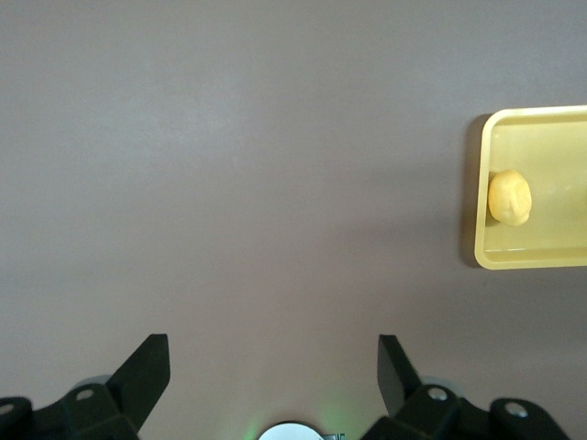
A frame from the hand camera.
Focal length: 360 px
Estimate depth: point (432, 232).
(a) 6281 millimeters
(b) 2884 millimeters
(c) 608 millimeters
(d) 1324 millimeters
(c)

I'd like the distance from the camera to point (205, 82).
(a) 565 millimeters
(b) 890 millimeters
(a)

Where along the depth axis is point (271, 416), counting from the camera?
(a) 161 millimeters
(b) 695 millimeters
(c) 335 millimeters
(b)

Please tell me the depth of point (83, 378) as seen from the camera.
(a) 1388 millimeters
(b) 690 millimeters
(b)

